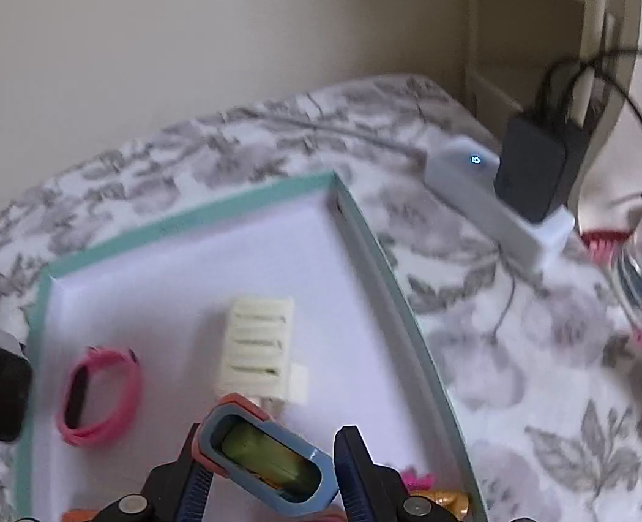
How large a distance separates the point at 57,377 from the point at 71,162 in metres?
0.319

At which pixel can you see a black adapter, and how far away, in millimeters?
(533, 166), 190 millimeters

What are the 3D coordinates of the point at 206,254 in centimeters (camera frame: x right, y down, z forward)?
(-7.9, -0.6, 25.3)

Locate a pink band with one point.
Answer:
(101, 393)

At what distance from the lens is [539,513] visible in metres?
0.132

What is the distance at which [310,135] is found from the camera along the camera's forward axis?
34.4cm

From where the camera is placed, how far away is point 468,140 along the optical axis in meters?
0.276

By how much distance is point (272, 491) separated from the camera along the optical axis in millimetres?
81

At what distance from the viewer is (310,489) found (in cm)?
8.5

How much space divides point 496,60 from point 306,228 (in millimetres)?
409

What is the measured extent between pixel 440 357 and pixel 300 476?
0.421 feet

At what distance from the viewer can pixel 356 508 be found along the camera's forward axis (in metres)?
0.079

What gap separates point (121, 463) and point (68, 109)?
0.406 m

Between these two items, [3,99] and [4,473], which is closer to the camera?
[4,473]

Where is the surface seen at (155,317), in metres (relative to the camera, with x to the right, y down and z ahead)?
(-0.106, 0.034, 0.223)

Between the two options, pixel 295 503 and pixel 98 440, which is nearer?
pixel 295 503

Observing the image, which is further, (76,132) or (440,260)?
(76,132)

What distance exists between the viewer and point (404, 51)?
0.430 m

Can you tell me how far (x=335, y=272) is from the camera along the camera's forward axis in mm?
233
